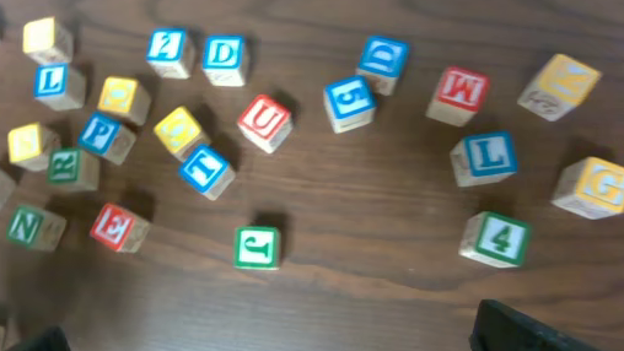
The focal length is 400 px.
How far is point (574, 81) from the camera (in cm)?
27.7
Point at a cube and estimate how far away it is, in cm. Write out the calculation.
Pixel: (558, 90)
Edges: (538, 73), (580, 103)
Span in the image = √((580 - 538)² + (103 - 73)²) = 52 px
Physical span ≈ 3.4 cm
Distance = focal length · physical span / span in the image = 400 · 3.4 / 52 = 26.2 cm
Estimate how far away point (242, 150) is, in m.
0.341
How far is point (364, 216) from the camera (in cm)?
31.4
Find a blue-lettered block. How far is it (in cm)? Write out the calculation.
Pixel: (484, 151)
Edges: (480, 135), (487, 183)
Span in the image = √((487 - 480)² + (183 - 135)²) = 49 px
Physical span ≈ 3.4 cm
Distance = focal length · physical span / span in the image = 400 · 3.4 / 49 = 27.8 cm
